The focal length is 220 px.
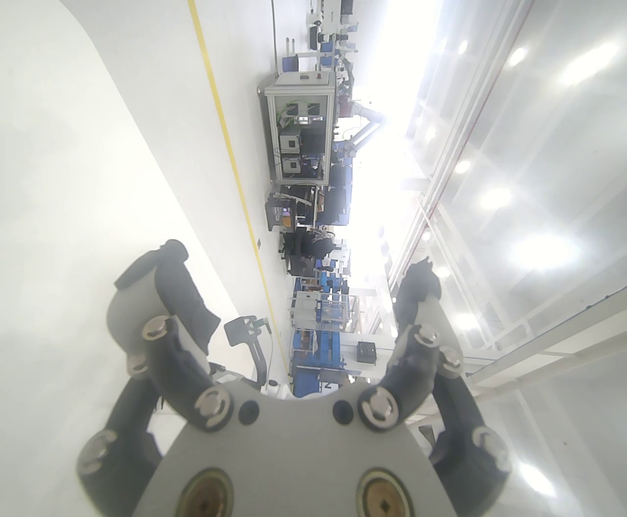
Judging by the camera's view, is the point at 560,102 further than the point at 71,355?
Yes

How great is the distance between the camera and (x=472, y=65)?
15.071 feet

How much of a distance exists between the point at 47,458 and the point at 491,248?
5.55 m

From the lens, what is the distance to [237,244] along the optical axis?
91.08 inches

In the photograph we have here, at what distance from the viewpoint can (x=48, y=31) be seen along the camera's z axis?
25.0 centimetres

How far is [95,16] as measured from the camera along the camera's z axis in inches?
33.66

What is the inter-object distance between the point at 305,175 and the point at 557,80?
3.81m

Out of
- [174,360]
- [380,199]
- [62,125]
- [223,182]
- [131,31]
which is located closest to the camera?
[174,360]

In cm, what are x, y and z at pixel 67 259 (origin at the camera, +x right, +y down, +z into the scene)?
(-28.4, 0.3, 26.6)

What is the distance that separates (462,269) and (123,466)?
6049 millimetres

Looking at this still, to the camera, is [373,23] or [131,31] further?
[373,23]

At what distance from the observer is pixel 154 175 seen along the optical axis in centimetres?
41.2

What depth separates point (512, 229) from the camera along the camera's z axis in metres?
3.71

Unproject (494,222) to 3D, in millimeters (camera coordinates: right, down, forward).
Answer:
(3649, -652, 4147)

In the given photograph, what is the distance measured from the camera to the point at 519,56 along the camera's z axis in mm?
3755

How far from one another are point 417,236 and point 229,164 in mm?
5815

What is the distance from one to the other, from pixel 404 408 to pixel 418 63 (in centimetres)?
827.6

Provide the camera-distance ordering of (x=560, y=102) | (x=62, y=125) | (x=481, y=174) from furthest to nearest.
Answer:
(x=481, y=174) > (x=560, y=102) > (x=62, y=125)

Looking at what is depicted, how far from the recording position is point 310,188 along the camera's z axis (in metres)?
3.56

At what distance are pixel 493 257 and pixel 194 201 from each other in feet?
16.64

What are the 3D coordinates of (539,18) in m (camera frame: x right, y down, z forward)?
(3.832, -3.840, 3.520)

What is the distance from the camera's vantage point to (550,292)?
3134 mm
